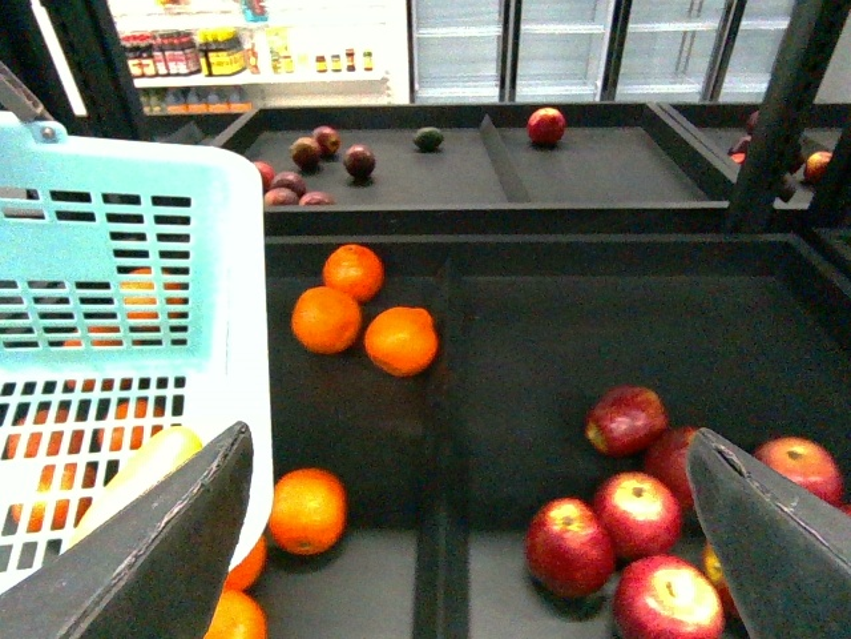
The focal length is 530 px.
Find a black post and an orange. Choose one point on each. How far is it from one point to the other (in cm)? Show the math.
Black post: at (817, 23), depth ~ 67.8 cm
Orange: at (309, 502), depth ~ 48.1 cm
Gap across the image ~ 82.2 cm
Depth gap = 67.8 - 48.1 = 19.7 cm
Straight-line distance = sqrt(gap across the image**2 + depth gap**2) = sqrt(82.2**2 + 19.7**2) = 84.5 cm
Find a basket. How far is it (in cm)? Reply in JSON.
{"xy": [134, 282], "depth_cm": 40.4}
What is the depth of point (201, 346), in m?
0.461
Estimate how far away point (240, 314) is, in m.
0.306
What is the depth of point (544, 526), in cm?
46.5
